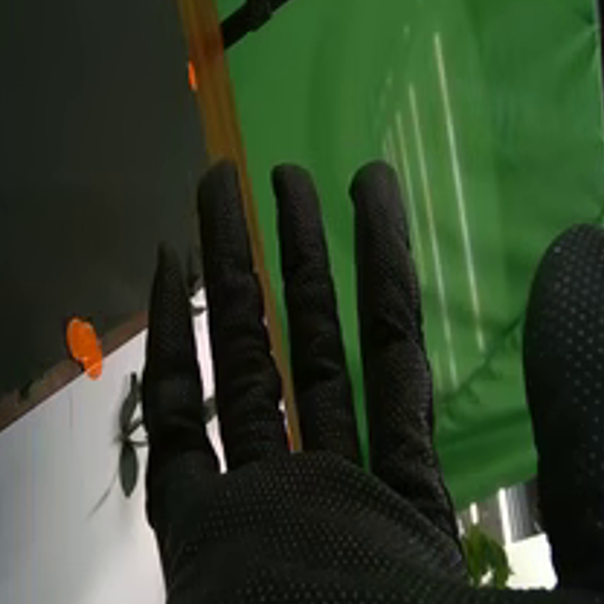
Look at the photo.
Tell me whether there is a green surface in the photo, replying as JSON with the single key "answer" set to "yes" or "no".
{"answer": "yes"}

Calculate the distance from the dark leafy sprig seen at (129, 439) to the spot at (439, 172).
I'd say 123.8 cm.

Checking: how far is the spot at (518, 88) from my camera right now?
Estimated at 114.3 cm.

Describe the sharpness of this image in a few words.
Soft and slightly blurry

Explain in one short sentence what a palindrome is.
A palindrome is a word or phrase that reads the same forwards and backwards.

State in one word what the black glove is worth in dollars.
Unknown

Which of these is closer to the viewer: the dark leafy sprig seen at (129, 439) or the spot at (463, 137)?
The dark leafy sprig seen at (129, 439) sits closer.

